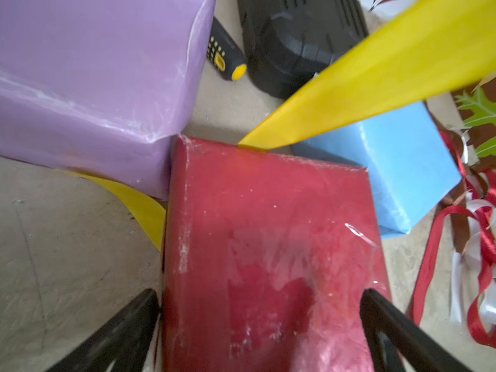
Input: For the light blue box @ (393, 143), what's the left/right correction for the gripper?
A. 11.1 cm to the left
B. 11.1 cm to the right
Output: B
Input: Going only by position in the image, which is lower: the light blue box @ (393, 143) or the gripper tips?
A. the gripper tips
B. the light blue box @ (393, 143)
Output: A
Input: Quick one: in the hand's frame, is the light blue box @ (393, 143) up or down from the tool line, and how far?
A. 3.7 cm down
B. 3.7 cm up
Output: B
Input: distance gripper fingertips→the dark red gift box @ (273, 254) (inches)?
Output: 0.8 in
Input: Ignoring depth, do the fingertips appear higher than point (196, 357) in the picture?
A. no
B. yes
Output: B
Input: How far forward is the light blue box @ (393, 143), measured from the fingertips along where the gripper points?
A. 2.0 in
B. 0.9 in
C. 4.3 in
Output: C
